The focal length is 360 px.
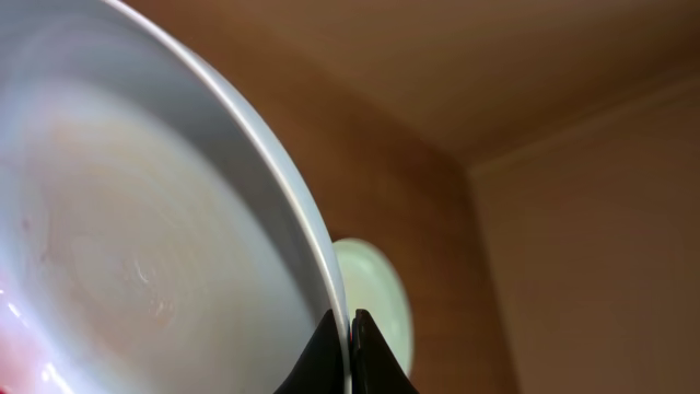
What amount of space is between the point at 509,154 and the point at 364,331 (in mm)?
792

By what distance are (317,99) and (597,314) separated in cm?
58.1

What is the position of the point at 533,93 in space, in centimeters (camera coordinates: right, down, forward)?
(33.7, -18.4, 63.7)

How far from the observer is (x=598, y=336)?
1.910 feet

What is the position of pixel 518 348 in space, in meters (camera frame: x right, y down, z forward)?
(0.319, 0.283, 0.652)

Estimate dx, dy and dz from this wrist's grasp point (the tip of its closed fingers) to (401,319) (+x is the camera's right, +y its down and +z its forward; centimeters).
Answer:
(6.8, 11.6, 34.0)

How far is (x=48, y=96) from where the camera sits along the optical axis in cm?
12.2

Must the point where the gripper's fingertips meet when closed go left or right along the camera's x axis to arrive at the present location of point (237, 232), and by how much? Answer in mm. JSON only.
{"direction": "left", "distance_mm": 35}

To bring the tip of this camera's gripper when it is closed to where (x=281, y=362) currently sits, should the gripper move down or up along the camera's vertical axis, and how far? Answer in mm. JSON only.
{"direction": "down", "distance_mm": 21}

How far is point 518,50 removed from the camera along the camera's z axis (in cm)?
54.3

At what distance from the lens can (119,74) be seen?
4.31 inches

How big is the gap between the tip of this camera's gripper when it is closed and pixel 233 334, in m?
0.053

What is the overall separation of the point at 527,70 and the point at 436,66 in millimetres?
158

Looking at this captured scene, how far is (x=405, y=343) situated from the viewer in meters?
0.425

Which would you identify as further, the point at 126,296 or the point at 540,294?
the point at 540,294

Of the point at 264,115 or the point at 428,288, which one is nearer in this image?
the point at 264,115

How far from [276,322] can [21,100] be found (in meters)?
0.119

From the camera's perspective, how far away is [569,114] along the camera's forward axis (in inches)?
27.50

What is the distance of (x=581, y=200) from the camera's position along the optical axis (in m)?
0.663

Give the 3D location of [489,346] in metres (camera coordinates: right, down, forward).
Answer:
(0.250, 0.265, 0.619)

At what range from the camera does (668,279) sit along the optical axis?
551 millimetres

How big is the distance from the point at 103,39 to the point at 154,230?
0.210ft

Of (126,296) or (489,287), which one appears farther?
(489,287)

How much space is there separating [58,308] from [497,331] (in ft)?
2.235

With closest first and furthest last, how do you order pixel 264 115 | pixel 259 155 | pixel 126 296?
pixel 259 155
pixel 126 296
pixel 264 115

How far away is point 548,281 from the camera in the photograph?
25.82 inches

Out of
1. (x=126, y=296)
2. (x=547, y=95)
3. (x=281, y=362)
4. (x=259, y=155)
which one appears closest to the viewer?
(x=259, y=155)
